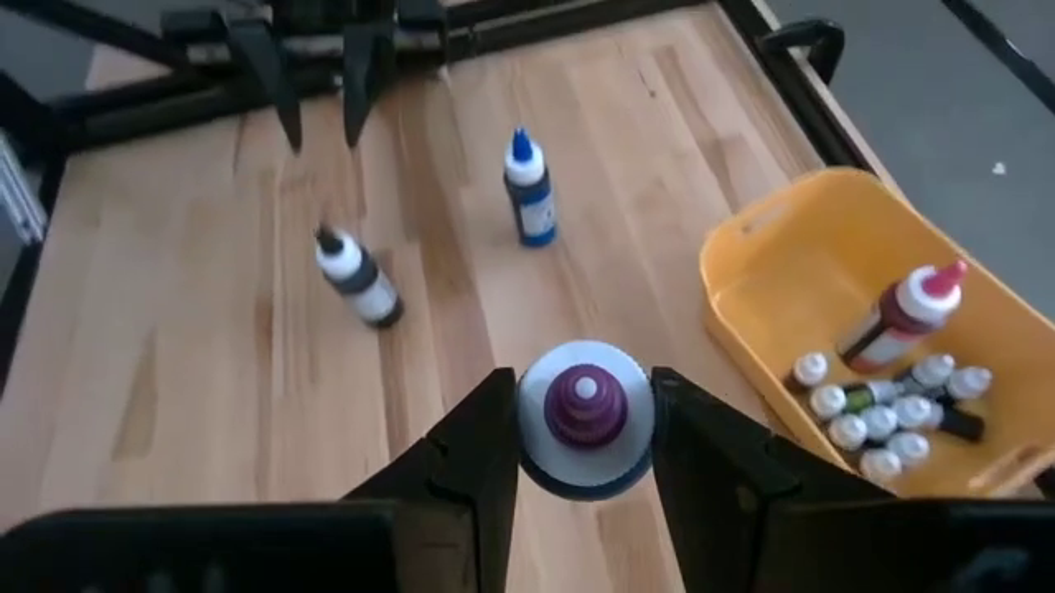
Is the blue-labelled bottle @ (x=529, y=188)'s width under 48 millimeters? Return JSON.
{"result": true}
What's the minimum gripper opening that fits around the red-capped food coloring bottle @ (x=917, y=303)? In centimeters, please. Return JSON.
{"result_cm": 3.3}
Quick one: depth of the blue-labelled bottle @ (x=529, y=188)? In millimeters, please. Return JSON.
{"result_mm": 385}
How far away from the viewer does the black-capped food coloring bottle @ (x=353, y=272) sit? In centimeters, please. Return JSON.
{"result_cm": 36.1}
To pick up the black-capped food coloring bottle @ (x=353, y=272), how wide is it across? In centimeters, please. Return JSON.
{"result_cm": 3.3}
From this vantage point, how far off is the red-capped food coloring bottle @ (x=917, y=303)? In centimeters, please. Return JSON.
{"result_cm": 29.7}
